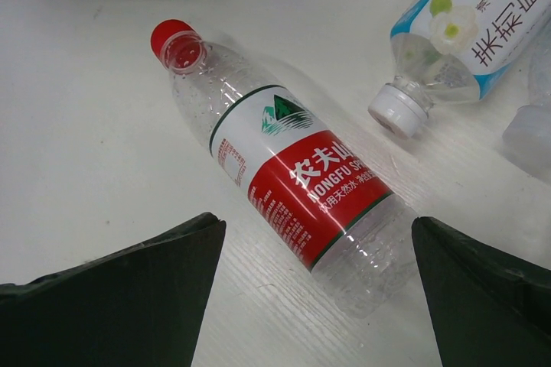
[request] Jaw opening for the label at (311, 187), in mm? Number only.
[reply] 56
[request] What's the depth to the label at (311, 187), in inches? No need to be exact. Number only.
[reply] 6
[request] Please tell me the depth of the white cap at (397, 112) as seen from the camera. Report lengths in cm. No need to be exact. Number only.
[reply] 17
